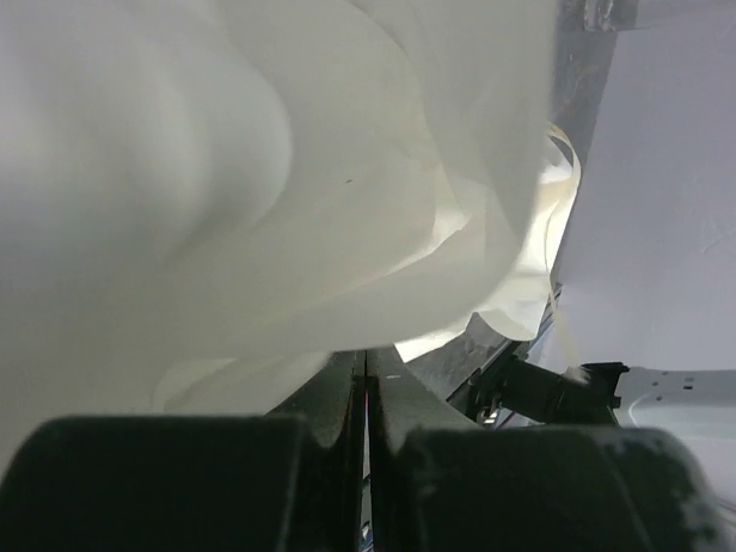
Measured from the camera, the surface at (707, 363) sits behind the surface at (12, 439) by 58.2 cm.
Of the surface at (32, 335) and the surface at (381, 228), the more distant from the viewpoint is the surface at (381, 228).
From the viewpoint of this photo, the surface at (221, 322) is 19.9 cm away.
